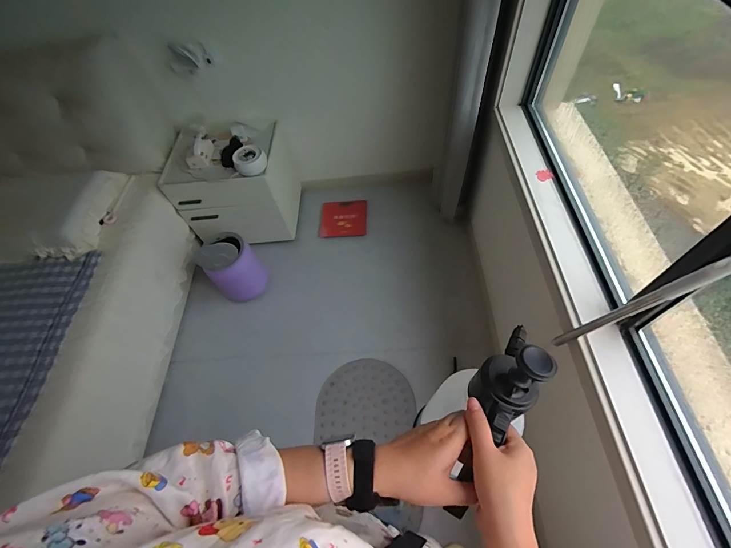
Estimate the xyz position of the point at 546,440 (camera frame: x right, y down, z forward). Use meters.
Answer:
(0.545, 0.502, 1.030)

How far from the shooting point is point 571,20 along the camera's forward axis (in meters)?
1.020

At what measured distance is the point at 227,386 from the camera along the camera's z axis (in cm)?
180.5

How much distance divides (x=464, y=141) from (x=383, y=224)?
0.685 metres

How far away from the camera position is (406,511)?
1234 mm

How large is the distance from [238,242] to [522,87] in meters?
1.315

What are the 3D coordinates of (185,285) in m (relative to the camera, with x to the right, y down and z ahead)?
(-0.874, 0.054, 1.661)

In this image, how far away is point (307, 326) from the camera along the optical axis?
2.032 meters

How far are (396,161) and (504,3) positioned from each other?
0.962 m

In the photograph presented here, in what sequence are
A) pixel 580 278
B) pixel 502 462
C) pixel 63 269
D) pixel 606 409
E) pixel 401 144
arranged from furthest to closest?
1. pixel 401 144
2. pixel 63 269
3. pixel 580 278
4. pixel 606 409
5. pixel 502 462

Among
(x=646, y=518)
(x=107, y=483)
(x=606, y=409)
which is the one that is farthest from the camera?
(x=606, y=409)

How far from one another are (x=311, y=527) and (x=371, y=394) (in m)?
1.176

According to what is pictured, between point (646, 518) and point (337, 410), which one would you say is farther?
point (337, 410)

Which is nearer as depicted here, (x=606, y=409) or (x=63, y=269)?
(x=606, y=409)

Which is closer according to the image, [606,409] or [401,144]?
[606,409]

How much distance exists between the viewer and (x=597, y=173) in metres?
1.029

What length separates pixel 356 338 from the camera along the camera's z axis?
204.9cm

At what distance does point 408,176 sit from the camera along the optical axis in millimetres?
1950

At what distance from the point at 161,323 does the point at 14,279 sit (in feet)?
1.655

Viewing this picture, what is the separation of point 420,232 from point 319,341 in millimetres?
878

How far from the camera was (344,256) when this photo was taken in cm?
201.5

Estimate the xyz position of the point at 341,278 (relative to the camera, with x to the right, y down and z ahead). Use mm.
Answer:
(-141, 25, 2033)

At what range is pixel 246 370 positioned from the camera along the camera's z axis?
6.145 feet
